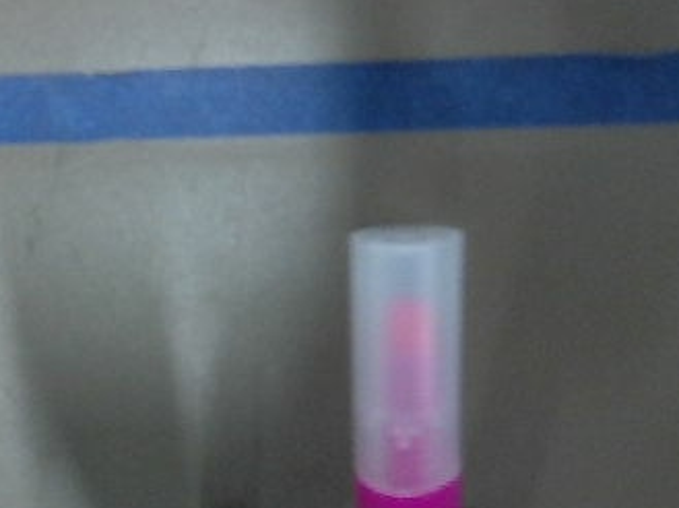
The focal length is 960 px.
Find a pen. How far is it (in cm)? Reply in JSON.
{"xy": [407, 271], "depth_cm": 13.6}
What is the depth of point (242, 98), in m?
0.14
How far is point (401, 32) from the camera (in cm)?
13.6
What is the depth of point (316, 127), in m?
0.14
